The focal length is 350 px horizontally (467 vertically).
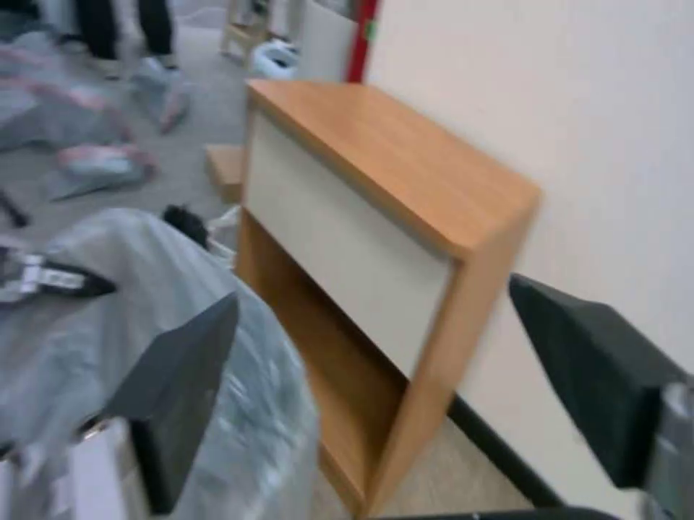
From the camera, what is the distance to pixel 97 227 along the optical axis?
30.4cm

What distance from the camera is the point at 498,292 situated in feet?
2.121

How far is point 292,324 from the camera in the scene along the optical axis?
0.778m

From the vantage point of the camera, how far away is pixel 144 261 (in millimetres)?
313

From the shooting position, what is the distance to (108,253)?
0.306m

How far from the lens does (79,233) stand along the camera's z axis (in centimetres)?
30.1
